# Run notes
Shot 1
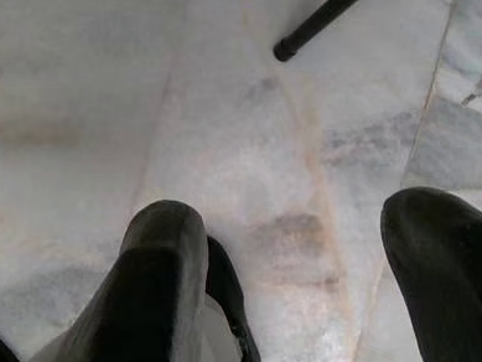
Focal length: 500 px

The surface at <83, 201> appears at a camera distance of 644 millimetres.
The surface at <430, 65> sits 638 millimetres from the camera.
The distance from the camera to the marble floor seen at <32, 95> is 646 millimetres.
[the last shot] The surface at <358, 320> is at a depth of 636 millimetres.
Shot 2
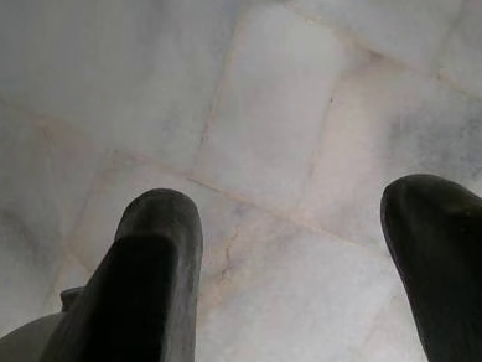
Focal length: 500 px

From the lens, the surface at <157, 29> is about 667 millimetres away.
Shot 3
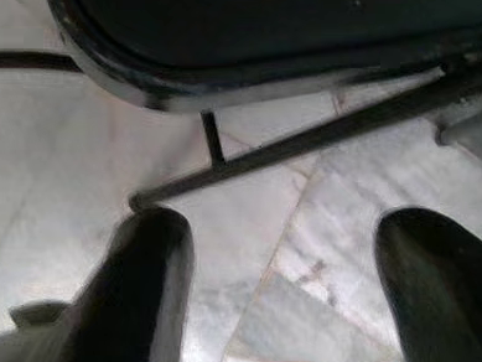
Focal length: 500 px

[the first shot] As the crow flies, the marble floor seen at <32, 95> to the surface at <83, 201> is 152 millimetres.
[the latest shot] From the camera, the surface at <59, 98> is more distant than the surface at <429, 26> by 361 millimetres.
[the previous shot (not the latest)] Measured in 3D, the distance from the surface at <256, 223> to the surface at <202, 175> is 96 millimetres.
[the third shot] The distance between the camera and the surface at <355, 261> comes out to 670 millimetres.
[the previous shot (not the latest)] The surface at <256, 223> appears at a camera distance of 658 millimetres.
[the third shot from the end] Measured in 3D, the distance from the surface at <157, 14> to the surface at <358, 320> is 469 millimetres.
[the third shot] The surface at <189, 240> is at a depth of 105 millimetres.
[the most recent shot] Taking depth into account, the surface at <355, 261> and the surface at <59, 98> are 441 millimetres apart.
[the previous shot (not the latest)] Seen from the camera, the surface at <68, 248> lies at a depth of 637 millimetres.
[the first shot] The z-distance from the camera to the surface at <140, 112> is 642 millimetres.
